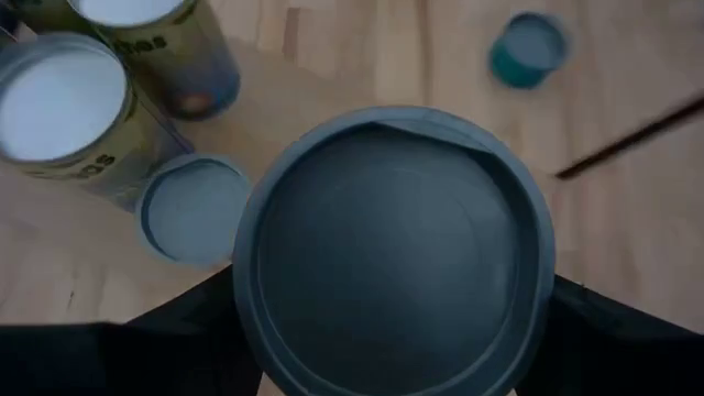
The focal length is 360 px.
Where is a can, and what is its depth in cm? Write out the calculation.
Pixel: (89, 138)
Edges: (24, 173), (125, 72)
Size in pixels = √((125 − 24)² + (173 − 72)²) = 143 px
Physical size ≈ 6.5 cm
Depth = focal length × physical size / size in pixels = 360 × 6.5 / 143 = 16.4 cm
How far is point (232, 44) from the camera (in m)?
0.288
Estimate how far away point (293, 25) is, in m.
0.349
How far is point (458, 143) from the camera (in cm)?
6.9
